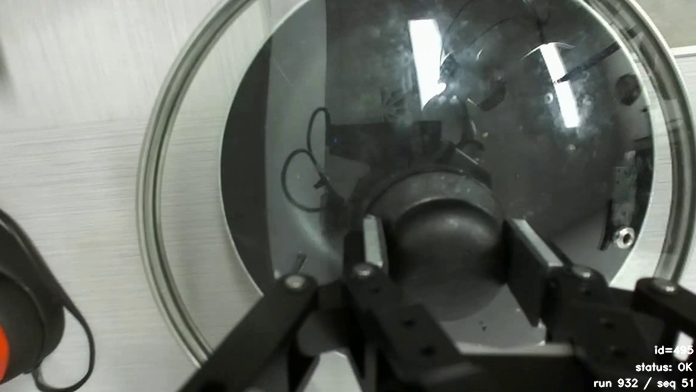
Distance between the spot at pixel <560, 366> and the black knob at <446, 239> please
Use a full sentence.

The straight-line distance between the spot at pixel <560, 366> and the black knob at <446, 239> is 0.066 metres.

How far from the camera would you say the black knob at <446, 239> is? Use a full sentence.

The black knob at <446, 239> appears at a camera distance of 0.153 metres.

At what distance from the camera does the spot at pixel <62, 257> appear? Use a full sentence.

The range from the camera to the spot at pixel <62, 257> is 0.421 metres.

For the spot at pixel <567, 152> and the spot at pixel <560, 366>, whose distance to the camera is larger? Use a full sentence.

Of the pair the spot at pixel <567, 152> and the spot at pixel <560, 366>, the one farther out is the spot at pixel <567, 152>.

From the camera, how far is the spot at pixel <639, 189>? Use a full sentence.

Looking through the camera, the spot at pixel <639, 189> is about 0.204 metres away.

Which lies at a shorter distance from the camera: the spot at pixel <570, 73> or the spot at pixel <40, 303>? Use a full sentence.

Checking the spot at pixel <570, 73> against the spot at pixel <40, 303>, the one with less depth is the spot at pixel <570, 73>.

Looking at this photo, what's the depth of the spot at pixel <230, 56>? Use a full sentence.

The camera is separated from the spot at pixel <230, 56> by 0.351 metres.

